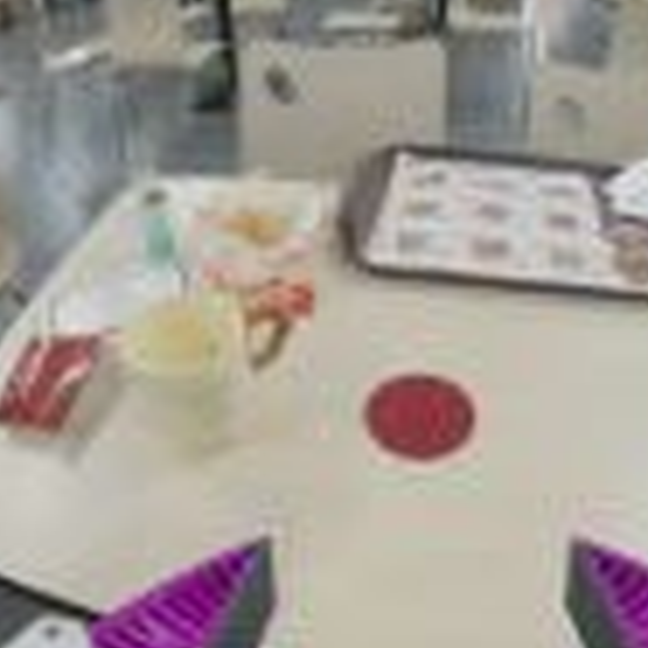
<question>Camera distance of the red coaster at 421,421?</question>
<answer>Somewhere near 49.1 cm.</answer>
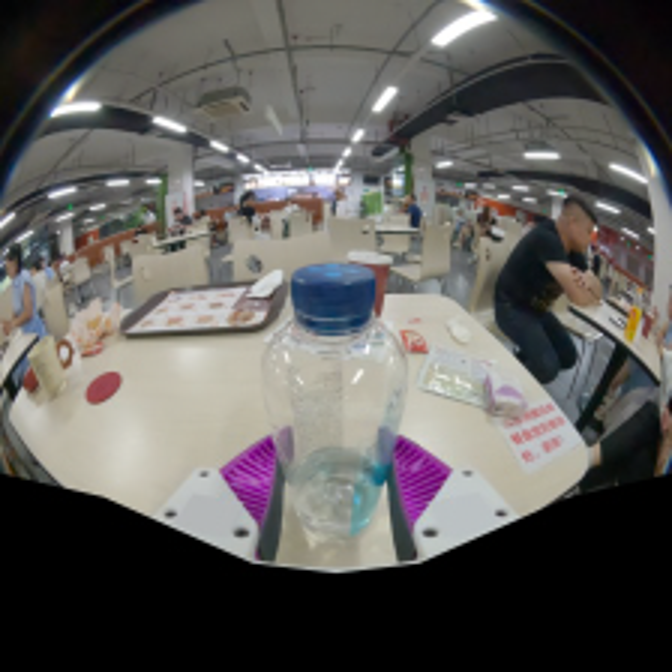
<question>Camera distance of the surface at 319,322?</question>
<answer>Somewhere near 8.1 cm.</answer>
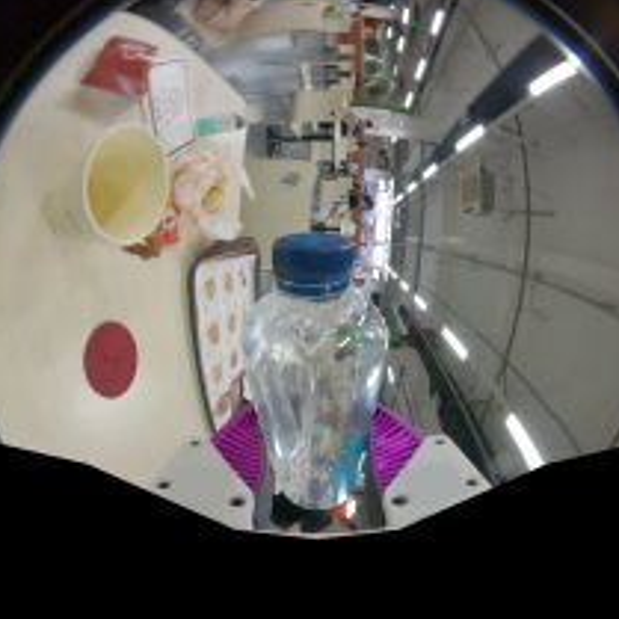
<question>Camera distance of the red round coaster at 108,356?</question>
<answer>Somewhere near 22.2 cm.</answer>
